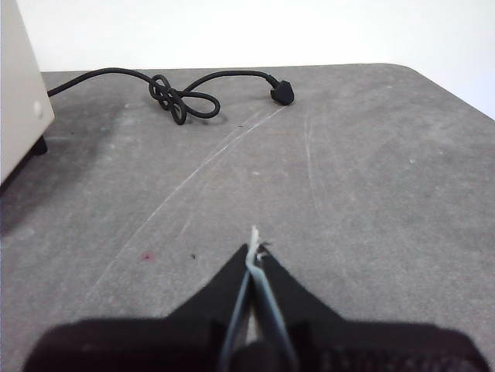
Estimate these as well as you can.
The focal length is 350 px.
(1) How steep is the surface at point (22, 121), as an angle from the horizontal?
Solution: Approximately 88°.
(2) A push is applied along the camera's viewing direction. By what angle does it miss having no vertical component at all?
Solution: Approximately 35°.
